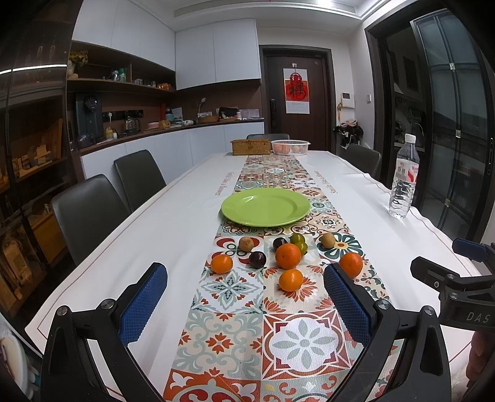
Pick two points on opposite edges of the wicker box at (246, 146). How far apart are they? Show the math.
Physical size ≈ 25.3 cm
Edges: (232, 147), (270, 146)
Size in the image = √((270 - 232)² + (147 - 146)²) = 38 px
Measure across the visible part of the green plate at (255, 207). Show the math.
Physical size ≈ 21.5 cm
Edges: (221, 207), (309, 207)
Size in the image = 309 - 221 = 88 px
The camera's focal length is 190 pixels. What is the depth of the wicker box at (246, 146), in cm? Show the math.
Depth = focal length × physical size / size in the image = 190 × 25.3 / 38 = 126.5 cm
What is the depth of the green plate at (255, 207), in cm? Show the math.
Depth = focal length × physical size / size in the image = 190 × 21.5 / 88 = 46.4 cm
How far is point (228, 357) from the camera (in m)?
0.164
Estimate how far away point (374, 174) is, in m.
0.709
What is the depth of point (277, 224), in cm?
38.0
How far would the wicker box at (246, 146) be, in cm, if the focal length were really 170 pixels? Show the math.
Depth = focal length × physical size / size in the image = 170 × 25.3 / 38 = 113.2 cm
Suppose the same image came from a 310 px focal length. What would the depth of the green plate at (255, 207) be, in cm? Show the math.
Depth = focal length × physical size / size in the image = 310 × 21.5 / 88 = 75.7 cm
